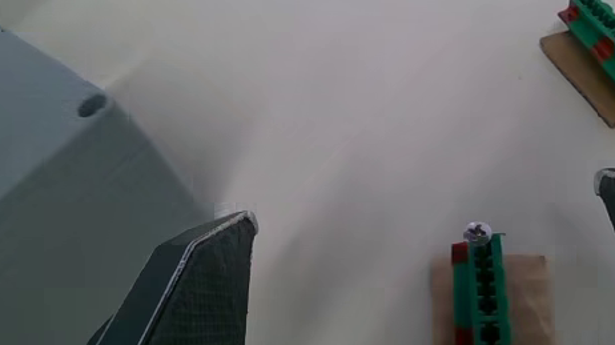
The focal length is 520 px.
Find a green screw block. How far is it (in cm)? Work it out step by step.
Pixel: (491, 328)
Opposite edges: (454, 332), (510, 325)
Apparent size = sqrt((510 - 454)^2 + (332 - 325)^2) = 56 px
Actual size: about 1.3 cm
Distance = focal length * actual size / apparent size = 520 * 1.3 / 56 = 12.1 cm
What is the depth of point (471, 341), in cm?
11.4
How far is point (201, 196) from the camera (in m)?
0.161
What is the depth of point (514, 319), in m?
0.120
